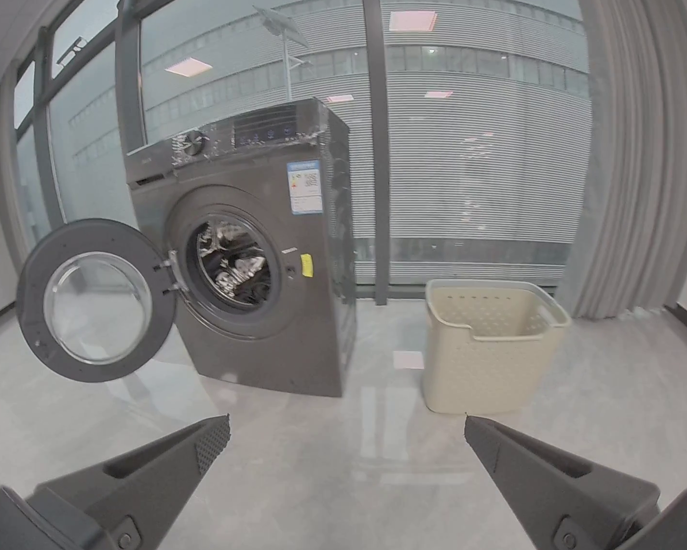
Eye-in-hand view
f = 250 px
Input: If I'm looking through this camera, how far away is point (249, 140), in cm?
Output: 47.3 cm
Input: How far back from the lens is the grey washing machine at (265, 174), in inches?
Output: 19.8 in
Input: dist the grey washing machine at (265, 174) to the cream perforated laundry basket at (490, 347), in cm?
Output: 64.9 cm
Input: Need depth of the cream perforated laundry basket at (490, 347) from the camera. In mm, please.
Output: 540 mm
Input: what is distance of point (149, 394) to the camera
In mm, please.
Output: 766 mm
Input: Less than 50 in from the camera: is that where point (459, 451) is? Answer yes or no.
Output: yes
